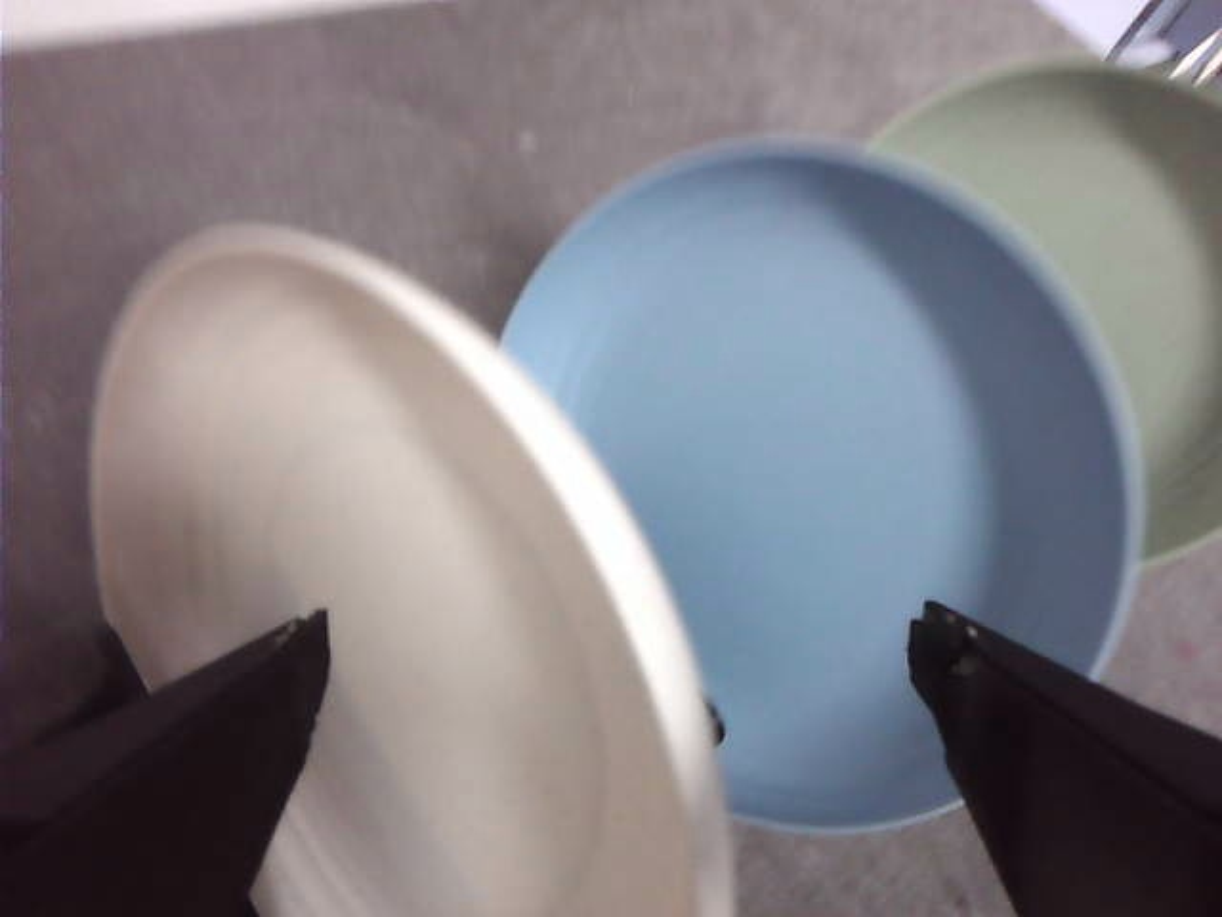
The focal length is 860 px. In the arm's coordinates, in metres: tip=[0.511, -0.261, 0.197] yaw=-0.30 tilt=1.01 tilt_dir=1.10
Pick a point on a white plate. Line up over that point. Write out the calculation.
White plate: at (316, 440)
Spot straight below the gripper: (616, 648)
Gap right in the image ≈ -0.060 m
Gap up in the image ≈ 0.066 m
Image right, in the arm's axes = (cos(yaw), sin(yaw)) = (cos(-0.30), sin(-0.30)) = (0.955, -0.296)
Image up, in the arm's axes = (-sin(yaw), cos(yaw)) = (0.296, 0.955)
Move = gap right * image right + gap up * image up = -0.060 * (0.955, -0.296) + 0.066 * (0.296, 0.955) = (-0.038, 0.081) m
Goal = tip + move = (0.511, -0.261) + (-0.038, 0.081) = (0.473, -0.180) m
Length of the move = sqrt((-0.038)^2 + 0.081^2) = 0.089 m
Lined up before the move (within 0.02 m)? 0.089 >= 0.02, so no
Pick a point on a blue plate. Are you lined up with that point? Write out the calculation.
Blue plate: at (850, 409)
Spot straight below the gripper: (616, 648)
Gap right in the image ≈ 0.083 m
Gap up in the image ≈ 0.106 m
Image right, in the arm's axes = (cos(yaw), sin(yaw)) = (cos(-0.30), sin(-0.30)) = (0.955, -0.296)
Image up, in the arm's axes = (-sin(yaw), cos(yaw)) = (0.296, 0.955)
Move = gap right * image right + gap up * image up = 0.083 * (0.955, -0.296) + 0.106 * (0.296, 0.955) = (0.111, 0.077) m
Goal = tip + move = (0.511, -0.261) + (0.111, 0.077) = (0.622, -0.184) m
Length of the move = sqrt(0.111^2 + 0.077^2) = 0.135 m
Lined up (within 0.02 m)? 0.135 >= 0.02, so no
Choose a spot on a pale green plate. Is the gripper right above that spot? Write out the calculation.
Pale green plate: at (1096, 157)
Spot straight below the gripper: (616, 648)
Gap right in the image ≈ 0.188 m
Gap up in the image ≈ 0.225 m
Image right, in the arm's axes = (cos(yaw), sin(yaw)) = (cos(-0.30), sin(-0.30)) = (0.955, -0.296)
Image up, in the arm's axes = (-sin(yaw), cos(yaw)) = (0.296, 0.955)
Move = gap right * image right + gap up * image up = 0.188 * (0.955, -0.296) + 0.225 * (0.296, 0.955) = (0.246, 0.159) m
Goal = tip + move = (0.511, -0.261) + (0.246, 0.159) = (0.757, -0.102) m
Length of the move = sqrt(0.246^2 + 0.159^2) = 0.293 m
Lined up (within 0.02 m)? 0.293 >= 0.02, so no
